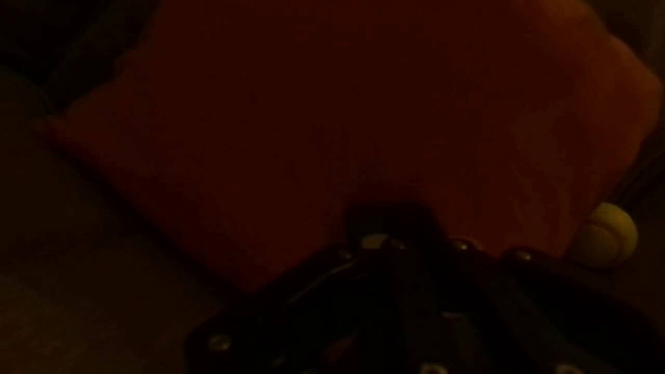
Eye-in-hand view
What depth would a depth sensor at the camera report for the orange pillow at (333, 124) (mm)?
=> 272 millimetres
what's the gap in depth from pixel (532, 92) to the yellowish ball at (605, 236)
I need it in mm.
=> 84 millimetres
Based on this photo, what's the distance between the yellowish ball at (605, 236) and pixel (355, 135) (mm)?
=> 256 millimetres
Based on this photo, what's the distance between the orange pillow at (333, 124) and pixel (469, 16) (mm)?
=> 119 millimetres
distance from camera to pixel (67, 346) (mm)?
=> 214 millimetres
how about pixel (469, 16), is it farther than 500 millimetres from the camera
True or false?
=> false
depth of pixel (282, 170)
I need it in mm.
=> 279 millimetres
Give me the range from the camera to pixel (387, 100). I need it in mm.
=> 267 millimetres
